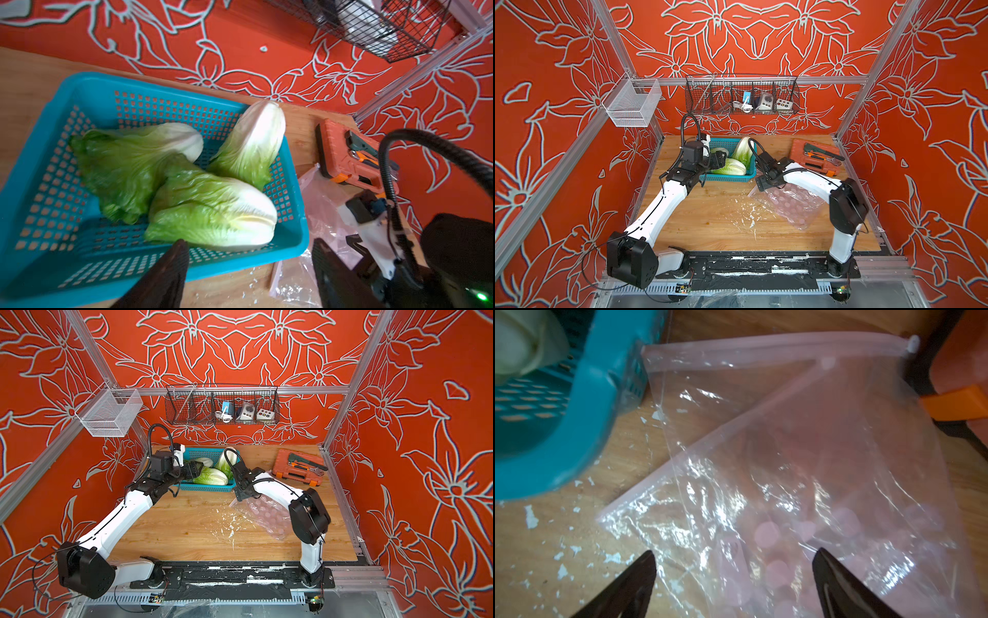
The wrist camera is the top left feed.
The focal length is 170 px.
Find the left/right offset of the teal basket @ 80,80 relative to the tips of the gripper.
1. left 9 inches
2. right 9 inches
1
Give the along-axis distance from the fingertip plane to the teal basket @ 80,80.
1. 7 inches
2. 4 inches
1
